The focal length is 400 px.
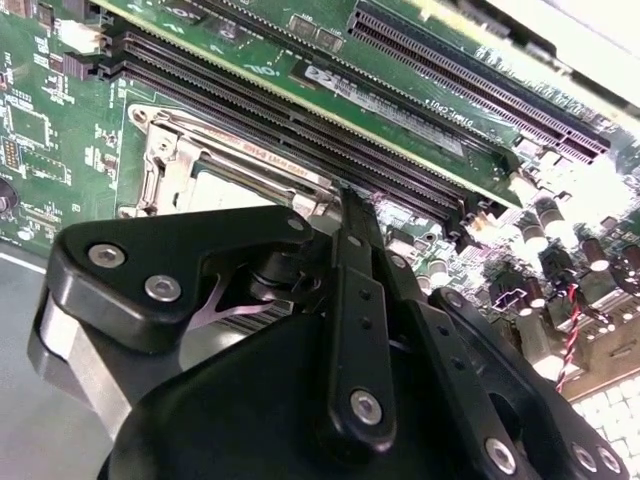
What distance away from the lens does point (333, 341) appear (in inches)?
2.95

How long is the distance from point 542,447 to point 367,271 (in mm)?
55

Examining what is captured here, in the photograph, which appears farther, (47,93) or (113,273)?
(47,93)

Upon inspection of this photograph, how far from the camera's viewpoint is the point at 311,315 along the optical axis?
8.9 centimetres

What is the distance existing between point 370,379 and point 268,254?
1.86 inches

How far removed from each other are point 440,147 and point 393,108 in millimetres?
19

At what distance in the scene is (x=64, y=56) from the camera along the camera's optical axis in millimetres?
121

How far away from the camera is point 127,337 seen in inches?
2.86

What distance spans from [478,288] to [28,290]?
9.11 inches

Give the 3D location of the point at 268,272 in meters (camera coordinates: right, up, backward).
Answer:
(-0.014, -0.010, -0.109)

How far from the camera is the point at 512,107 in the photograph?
12.2 cm

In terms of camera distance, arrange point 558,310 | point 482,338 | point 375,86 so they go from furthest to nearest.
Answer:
point 558,310 > point 375,86 > point 482,338

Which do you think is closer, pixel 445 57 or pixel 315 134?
pixel 445 57

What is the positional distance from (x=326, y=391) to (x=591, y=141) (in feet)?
0.374

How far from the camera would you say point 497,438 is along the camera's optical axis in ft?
0.225

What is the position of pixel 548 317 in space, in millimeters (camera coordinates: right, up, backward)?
(105, -37, -180)

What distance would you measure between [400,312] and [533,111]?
0.241ft

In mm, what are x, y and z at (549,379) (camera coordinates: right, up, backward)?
(102, -63, -174)

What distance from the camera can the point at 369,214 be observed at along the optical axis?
14.7 centimetres

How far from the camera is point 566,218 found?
0.152 metres

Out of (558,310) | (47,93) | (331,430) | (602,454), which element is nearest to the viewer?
(331,430)

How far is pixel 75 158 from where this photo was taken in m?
0.171
